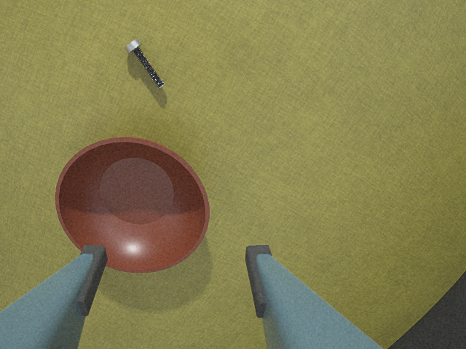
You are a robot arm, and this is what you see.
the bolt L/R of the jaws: left
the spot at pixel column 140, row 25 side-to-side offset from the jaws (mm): 28 left
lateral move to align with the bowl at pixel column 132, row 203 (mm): 43 left
